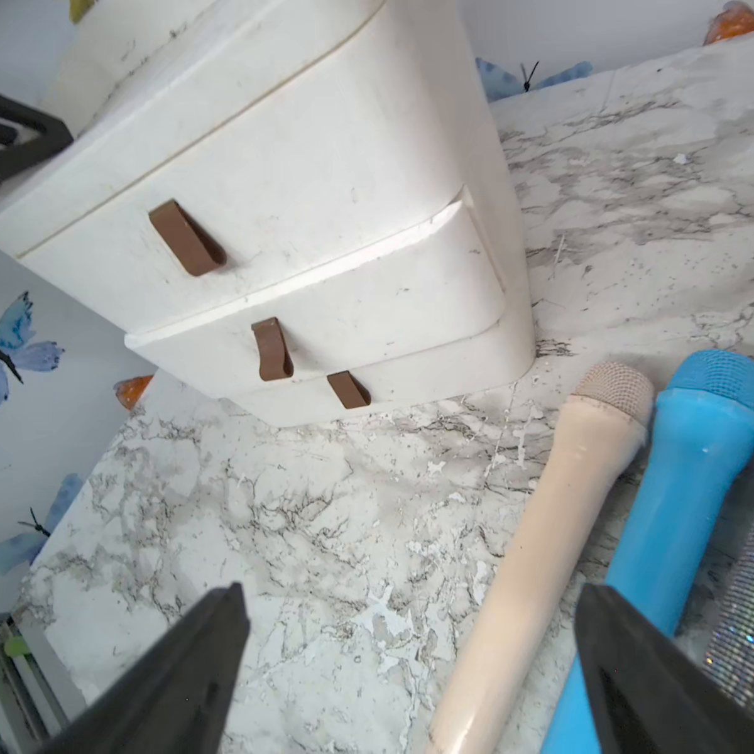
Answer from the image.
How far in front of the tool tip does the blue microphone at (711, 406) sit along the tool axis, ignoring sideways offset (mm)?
about 118 millimeters
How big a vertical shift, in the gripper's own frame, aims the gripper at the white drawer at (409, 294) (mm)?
17 millimeters up
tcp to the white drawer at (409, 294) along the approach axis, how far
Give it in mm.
about 176 millimeters
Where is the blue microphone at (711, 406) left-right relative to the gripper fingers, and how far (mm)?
153 millimeters right
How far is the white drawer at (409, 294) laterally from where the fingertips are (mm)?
5 millimeters right
